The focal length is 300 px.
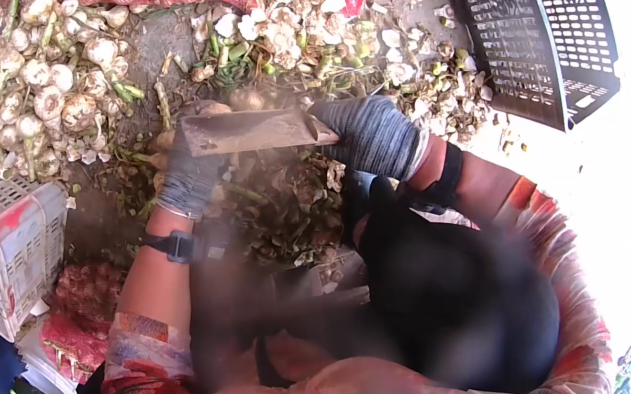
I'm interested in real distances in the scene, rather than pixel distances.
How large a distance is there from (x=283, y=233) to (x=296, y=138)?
27.6 centimetres

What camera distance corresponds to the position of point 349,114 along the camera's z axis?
296 mm

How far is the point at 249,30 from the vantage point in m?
0.39

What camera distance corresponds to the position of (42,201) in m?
0.40

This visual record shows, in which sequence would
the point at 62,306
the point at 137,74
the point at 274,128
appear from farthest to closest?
the point at 62,306, the point at 137,74, the point at 274,128

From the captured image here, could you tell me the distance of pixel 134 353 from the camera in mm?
228

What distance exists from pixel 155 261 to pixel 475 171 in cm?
36.1

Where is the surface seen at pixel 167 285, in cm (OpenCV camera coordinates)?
(-15.9, 9.9, 28.3)

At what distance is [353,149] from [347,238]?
255mm

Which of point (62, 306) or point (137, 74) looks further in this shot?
point (62, 306)

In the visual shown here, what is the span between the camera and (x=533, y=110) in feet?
1.29

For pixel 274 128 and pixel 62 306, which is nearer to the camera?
pixel 274 128

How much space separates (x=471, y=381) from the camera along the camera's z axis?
0.33 meters

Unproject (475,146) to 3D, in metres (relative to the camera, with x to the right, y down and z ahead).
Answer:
(0.344, -0.103, 0.554)

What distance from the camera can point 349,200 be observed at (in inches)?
19.97

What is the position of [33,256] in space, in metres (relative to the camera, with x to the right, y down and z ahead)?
(-0.587, 0.135, 0.398)

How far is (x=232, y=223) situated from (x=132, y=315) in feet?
0.92

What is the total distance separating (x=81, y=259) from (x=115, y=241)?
5.81 inches

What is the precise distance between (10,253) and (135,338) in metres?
0.37

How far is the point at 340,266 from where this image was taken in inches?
25.16

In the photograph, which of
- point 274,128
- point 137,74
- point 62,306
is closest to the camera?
point 274,128

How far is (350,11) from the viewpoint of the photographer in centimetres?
38.9
